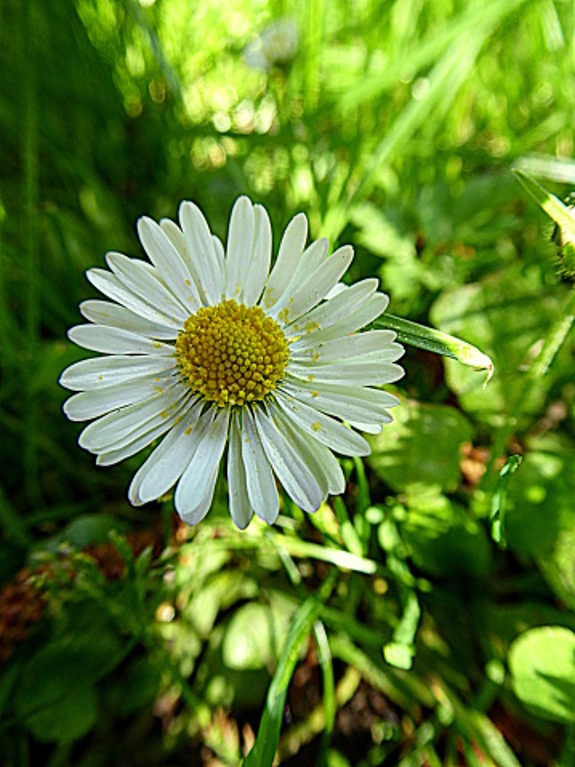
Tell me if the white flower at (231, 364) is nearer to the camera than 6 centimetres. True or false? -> false
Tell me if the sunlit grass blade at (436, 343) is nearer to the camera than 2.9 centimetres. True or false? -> false
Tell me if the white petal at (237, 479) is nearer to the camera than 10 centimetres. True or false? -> true
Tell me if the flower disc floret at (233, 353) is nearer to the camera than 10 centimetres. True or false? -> true
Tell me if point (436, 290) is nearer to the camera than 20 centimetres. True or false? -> true
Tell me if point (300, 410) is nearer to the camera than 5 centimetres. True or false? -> false
